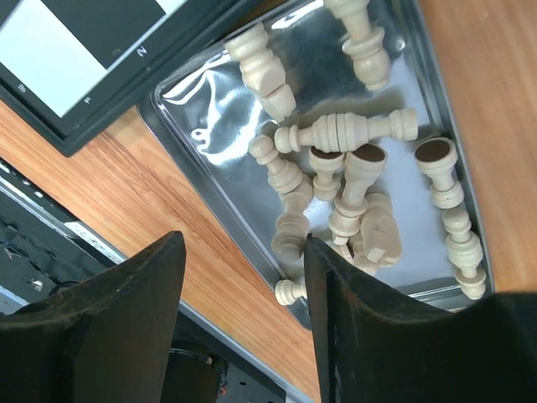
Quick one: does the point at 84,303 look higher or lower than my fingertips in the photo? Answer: Lower.
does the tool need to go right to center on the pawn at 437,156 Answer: Yes.
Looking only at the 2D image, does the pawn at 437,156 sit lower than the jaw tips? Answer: No.
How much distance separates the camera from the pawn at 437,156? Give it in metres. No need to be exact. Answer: 0.15
